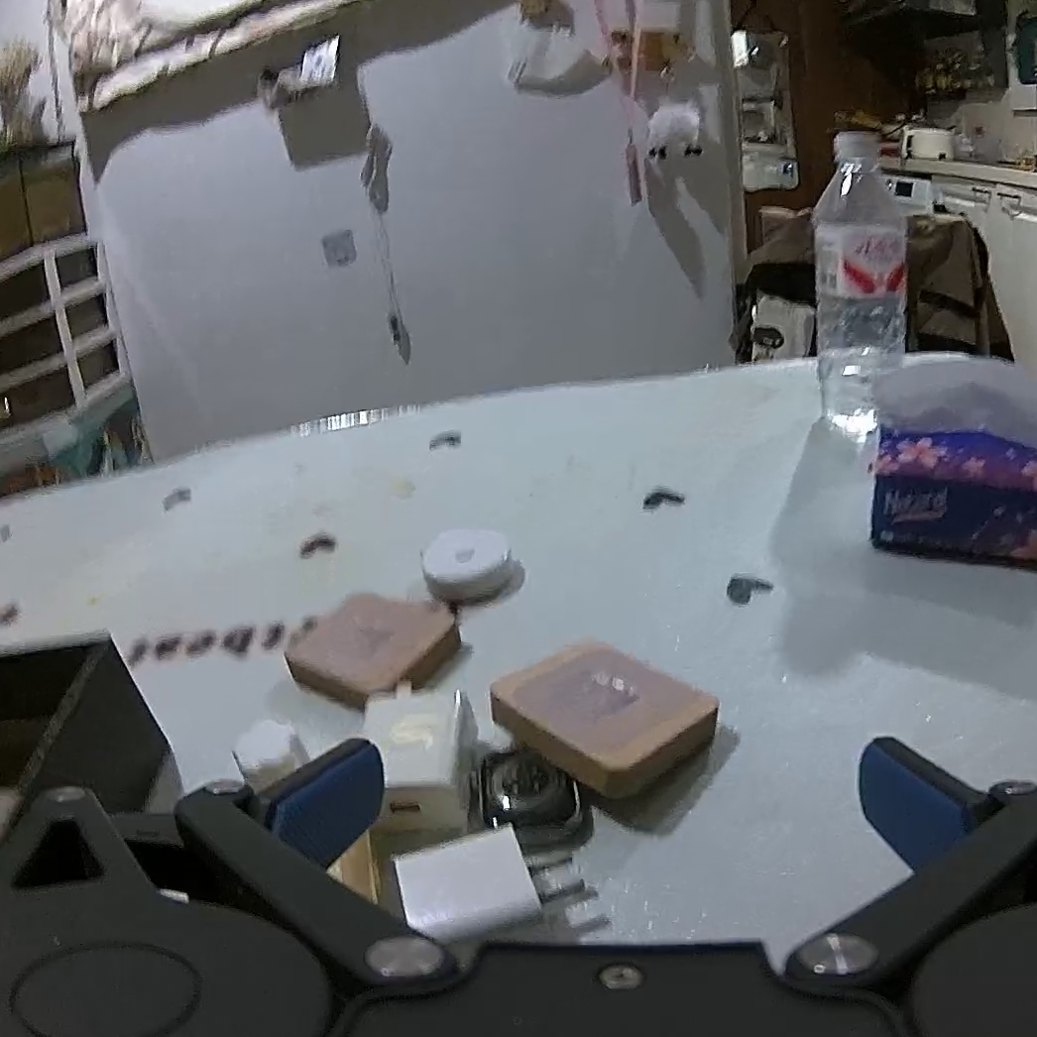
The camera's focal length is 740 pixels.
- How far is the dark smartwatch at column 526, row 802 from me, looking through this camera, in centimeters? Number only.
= 25.0
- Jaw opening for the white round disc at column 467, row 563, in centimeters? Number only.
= 5.0
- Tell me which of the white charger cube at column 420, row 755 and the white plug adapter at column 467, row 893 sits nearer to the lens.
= white plug adapter
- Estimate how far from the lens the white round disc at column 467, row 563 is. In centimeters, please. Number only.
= 38.9
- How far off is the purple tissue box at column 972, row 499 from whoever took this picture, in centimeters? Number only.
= 35.3
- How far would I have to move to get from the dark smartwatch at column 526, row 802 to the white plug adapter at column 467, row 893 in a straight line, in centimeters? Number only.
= 5.1
